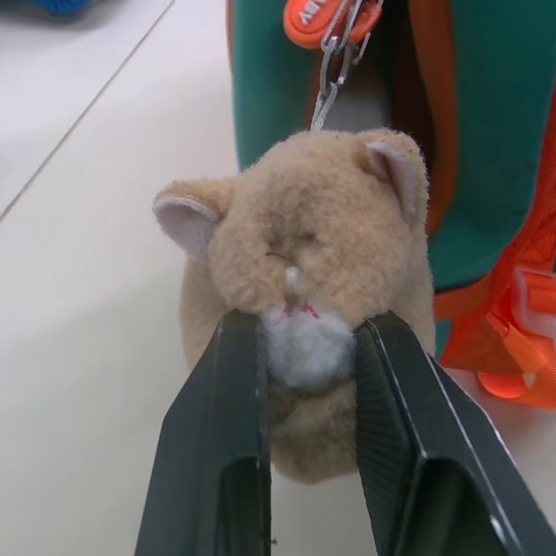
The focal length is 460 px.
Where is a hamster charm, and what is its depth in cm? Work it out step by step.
Position in the image: (310, 258)
Edges: (279, 143), (352, 471)
Apparent span = √((352 − 279)² + (471 − 143)²) = 336 px
Real span ≈ 6.5 cm
Depth = focal length × real span ÷ apparent span = 460 × 6.5 ÷ 336 = 8.9 cm
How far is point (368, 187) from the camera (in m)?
0.09
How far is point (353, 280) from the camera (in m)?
0.08
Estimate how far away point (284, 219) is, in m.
0.09
